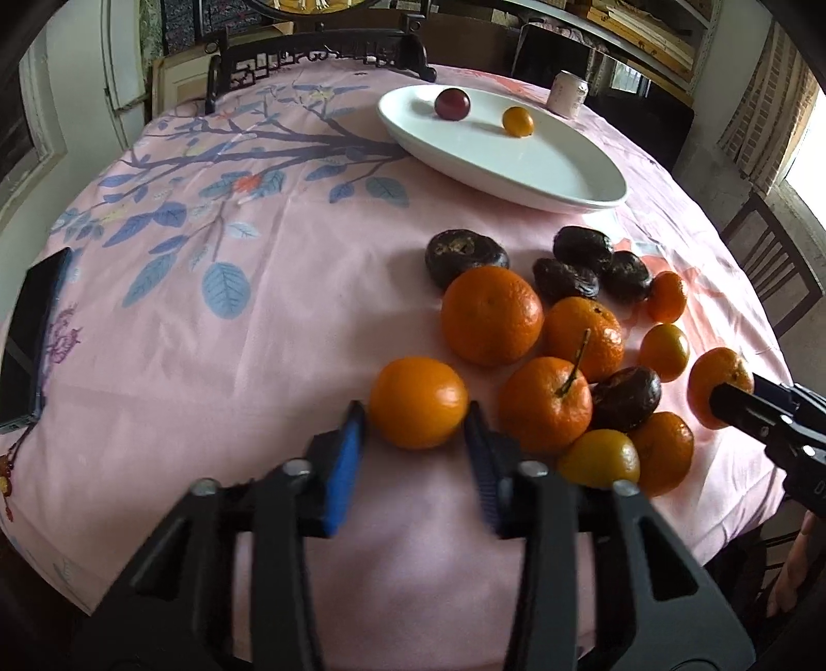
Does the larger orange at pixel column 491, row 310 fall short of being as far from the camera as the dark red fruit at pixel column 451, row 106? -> yes
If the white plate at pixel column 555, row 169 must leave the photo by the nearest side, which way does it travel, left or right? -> right
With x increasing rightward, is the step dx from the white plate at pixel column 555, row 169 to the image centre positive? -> no
